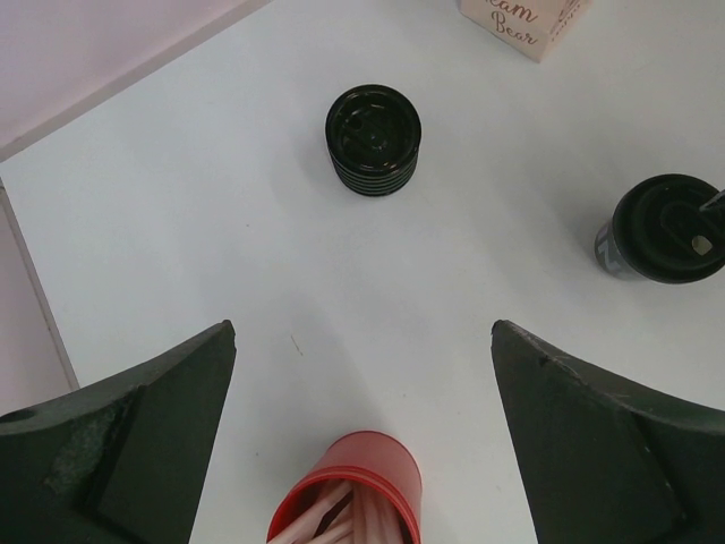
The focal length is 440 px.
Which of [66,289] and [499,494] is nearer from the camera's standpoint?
[499,494]

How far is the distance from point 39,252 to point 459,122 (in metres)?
0.517

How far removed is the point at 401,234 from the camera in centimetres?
47.2

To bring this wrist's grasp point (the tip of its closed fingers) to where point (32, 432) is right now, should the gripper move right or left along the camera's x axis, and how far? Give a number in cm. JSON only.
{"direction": "left", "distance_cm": 4.3}

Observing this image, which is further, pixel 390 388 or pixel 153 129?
pixel 153 129

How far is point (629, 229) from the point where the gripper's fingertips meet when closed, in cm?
29.6

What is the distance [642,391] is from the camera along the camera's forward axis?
0.085 metres

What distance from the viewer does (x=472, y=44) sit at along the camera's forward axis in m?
0.497

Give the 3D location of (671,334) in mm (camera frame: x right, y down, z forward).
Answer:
(294, 57, 423)

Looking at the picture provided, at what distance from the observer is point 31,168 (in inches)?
21.58

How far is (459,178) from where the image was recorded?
1.555 ft

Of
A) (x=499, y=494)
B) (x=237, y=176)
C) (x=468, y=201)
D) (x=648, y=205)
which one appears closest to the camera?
(x=648, y=205)

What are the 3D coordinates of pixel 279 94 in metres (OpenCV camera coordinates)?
(-0.102, -0.213, 0.518)

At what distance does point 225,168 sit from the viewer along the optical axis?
0.512 meters

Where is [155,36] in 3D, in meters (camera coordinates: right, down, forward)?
(-0.259, -0.293, 0.538)

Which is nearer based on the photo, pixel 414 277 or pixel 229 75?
pixel 414 277

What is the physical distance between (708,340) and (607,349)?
9.2 centimetres

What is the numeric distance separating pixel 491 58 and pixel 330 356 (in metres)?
0.373

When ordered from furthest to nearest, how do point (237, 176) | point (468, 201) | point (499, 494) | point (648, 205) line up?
point (237, 176)
point (468, 201)
point (499, 494)
point (648, 205)

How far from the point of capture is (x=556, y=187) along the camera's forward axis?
1.511ft

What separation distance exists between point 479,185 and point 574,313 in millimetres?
163

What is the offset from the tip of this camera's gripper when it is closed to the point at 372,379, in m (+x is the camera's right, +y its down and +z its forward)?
(0.008, 0.088, 0.303)

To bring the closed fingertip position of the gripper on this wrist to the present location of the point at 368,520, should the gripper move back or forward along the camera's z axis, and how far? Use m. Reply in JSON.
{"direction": "forward", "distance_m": 0.188}

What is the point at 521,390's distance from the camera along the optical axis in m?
0.118

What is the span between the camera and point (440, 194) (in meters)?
0.474

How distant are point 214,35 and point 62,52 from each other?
170 millimetres

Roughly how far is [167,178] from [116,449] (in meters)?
0.503
